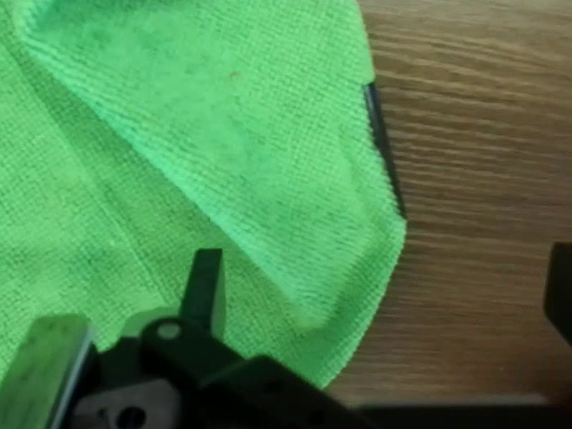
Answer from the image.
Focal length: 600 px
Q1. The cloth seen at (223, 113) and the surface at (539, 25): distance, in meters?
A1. roughly 0.11 m

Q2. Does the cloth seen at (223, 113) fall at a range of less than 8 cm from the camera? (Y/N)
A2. N.

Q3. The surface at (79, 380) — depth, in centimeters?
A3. I'd say 10 cm.

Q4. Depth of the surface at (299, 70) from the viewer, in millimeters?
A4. Its depth is about 193 mm.

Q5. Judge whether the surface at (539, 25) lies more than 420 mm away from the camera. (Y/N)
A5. N.

